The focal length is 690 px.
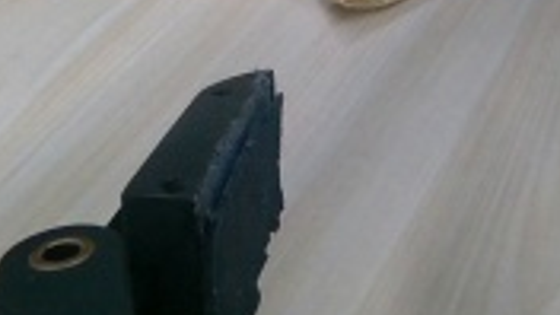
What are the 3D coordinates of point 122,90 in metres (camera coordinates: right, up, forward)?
(-0.047, 0.021, 0.224)

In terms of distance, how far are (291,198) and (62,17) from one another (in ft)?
0.34

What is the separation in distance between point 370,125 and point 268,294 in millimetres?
60

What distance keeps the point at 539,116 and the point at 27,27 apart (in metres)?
0.17

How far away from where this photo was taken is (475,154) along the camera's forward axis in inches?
8.00

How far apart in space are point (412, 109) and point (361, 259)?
0.05 meters

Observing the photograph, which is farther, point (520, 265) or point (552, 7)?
point (552, 7)

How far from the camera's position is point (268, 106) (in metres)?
0.10

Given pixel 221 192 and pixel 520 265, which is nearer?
pixel 221 192

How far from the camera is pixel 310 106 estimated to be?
217mm

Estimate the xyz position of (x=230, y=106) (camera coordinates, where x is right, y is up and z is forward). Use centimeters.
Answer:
(-0.6, 0.7, 9.1)

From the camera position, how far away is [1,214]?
0.665 feet

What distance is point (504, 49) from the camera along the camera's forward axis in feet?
0.74

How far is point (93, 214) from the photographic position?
0.20m

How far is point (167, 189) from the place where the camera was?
0.244ft

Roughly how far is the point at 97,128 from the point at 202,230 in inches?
5.98

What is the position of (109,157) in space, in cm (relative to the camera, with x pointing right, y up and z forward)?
(-4.7, 0.1, 21.1)

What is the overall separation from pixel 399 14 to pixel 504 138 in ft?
0.20

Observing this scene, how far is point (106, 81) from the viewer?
0.23 m

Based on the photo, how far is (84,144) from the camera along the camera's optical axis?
0.21 m

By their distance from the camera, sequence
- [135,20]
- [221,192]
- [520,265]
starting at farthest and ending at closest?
[135,20], [520,265], [221,192]

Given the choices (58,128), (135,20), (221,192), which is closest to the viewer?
(221,192)

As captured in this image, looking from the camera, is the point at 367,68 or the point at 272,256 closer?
the point at 272,256
